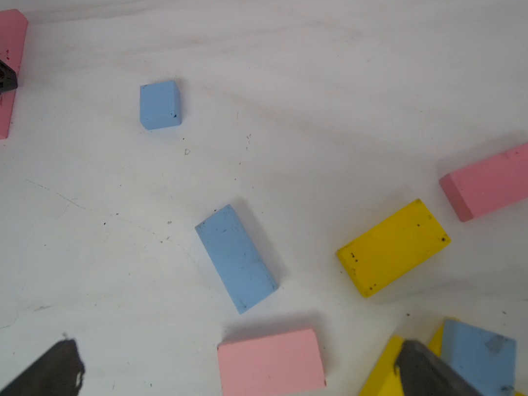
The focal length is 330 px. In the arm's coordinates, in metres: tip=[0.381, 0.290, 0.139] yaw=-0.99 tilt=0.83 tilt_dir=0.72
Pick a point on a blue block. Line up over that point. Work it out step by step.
Blue block: pixel (247, 279)
Going straight down, the gripper lands at: (262, 336)
Gap right in the image: about -0.009 m
Gap up in the image: about 0.031 m
Image right, in the arm's axes = (cos(yaw), sin(yaw)) = (cos(-0.99), sin(-0.99)) = (0.549, -0.836)
Image up, in the arm's axes = (-sin(yaw), cos(yaw)) = (0.836, 0.549)
Move = gap right * image right + gap up * image up = -0.009 * (0.549, -0.836) + 0.031 * (0.836, 0.549) = (0.021, 0.025) m
Goal = tip + move = (0.381, 0.290) + (0.021, 0.025) = (0.402, 0.315) m
Length of the move = sqrt(0.021^2 + 0.025^2) = 0.033 m
Lined up before moving (within 0.02 m)? 0.033 >= 0.02, so no
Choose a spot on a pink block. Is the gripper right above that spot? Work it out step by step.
Pink block: pixel (267, 366)
Going straight down, the gripper lands at: (262, 336)
Gap right in the image: about 0.002 m
Gap up in the image: about -0.015 m
Image right, in the arm's axes = (cos(yaw), sin(yaw)) = (cos(-0.99), sin(-0.99)) = (0.549, -0.836)
Image up, in the arm's axes = (-sin(yaw), cos(yaw)) = (0.836, 0.549)
Move = gap right * image right + gap up * image up = 0.002 * (0.549, -0.836) + (-0.015) * (0.836, 0.549) = (-0.011, -0.010) m
Goal = tip + move = (0.381, 0.290) + (-0.011, -0.010) = (0.370, 0.280) m
Length of the move = sqrt((-0.011)^2 + (-0.010)^2) = 0.015 m
Lined up (within 0.02 m)? 0.015 < 0.02, so yes
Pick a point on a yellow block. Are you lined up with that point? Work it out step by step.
Yellow block: pixel (404, 240)
Going straight down, the gripper lands at: (262, 336)
Gap right in the image: about 0.088 m
Gap up in the image: about 0.052 m
Image right, in the arm's axes = (cos(yaw), sin(yaw)) = (cos(-0.99), sin(-0.99)) = (0.549, -0.836)
Image up, in the arm's axes = (-sin(yaw), cos(yaw)) = (0.836, 0.549)
Move = gap right * image right + gap up * image up = 0.088 * (0.549, -0.836) + 0.052 * (0.836, 0.549) = (0.092, -0.045) m
Goal = tip + move = (0.381, 0.290) + (0.092, -0.045) = (0.473, 0.245) m
Length of the move = sqrt(0.092^2 + (-0.045)^2) = 0.102 m
Lined up (within 0.02 m)? 0.102 >= 0.02, so no
